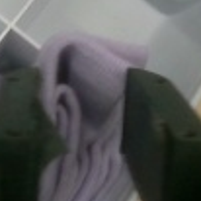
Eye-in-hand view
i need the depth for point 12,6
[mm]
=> 198mm
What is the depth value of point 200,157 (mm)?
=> 76mm
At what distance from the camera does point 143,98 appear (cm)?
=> 9.1cm
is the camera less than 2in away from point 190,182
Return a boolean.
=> False
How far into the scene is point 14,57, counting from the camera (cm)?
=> 16.5cm
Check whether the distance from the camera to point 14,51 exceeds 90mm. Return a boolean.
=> True
